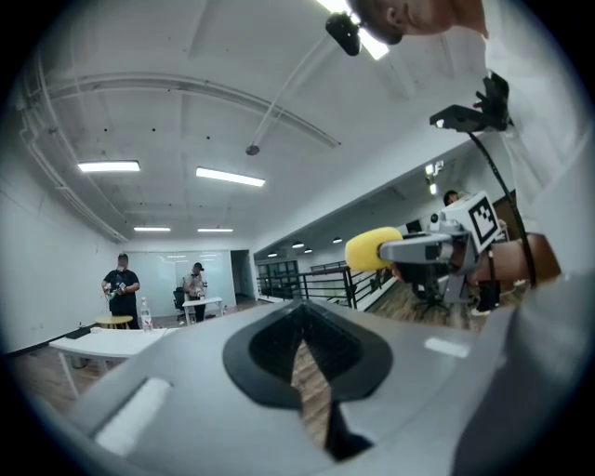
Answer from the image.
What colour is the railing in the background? Black.
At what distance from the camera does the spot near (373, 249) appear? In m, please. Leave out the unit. 0.18
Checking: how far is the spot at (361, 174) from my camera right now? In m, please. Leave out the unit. 2.22
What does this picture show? A fisheye view from a gripper in a large white room with tables, a black railing and several people, with another hand-held gripper device close by on the right.
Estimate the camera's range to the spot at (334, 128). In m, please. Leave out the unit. 2.13
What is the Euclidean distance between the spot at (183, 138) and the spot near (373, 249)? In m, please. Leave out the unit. 3.19
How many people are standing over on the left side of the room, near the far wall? There are two people standing there.
